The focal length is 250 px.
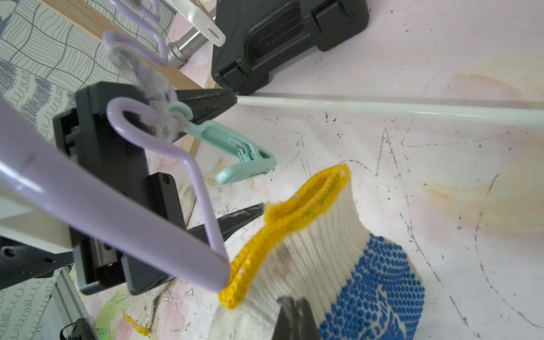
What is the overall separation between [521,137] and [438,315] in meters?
0.152

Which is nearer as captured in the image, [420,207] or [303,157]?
[420,207]

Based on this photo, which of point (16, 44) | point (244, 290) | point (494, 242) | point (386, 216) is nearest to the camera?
point (244, 290)

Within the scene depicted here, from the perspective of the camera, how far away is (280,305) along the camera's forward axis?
8.9cm

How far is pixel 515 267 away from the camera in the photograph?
167mm

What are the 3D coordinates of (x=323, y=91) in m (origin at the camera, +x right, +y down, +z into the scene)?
(0.069, -0.098, 0.325)

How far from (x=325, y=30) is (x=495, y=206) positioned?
251 mm

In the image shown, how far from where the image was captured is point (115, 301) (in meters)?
0.481

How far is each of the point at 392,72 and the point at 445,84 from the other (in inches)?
2.31

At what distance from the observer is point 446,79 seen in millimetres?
234

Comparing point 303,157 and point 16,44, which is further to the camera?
point 16,44

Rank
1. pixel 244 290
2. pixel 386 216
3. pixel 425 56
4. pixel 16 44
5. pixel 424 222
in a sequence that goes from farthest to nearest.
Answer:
pixel 16 44 > pixel 425 56 > pixel 386 216 > pixel 424 222 > pixel 244 290

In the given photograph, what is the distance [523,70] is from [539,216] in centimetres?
11.9

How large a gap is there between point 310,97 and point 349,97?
0.191 ft

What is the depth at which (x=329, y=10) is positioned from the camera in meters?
0.283

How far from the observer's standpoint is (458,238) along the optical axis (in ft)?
0.633

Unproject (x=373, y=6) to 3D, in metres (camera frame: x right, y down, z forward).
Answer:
(0.134, -0.199, 0.314)

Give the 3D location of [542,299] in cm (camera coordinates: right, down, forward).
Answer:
(18.9, 8.4, 15.5)

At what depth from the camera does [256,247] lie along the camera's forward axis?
9.1cm

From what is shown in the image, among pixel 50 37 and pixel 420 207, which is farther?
pixel 50 37

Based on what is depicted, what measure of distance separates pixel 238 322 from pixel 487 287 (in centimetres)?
24.9

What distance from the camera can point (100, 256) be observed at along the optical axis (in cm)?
14.6

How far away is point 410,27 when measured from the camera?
274 mm
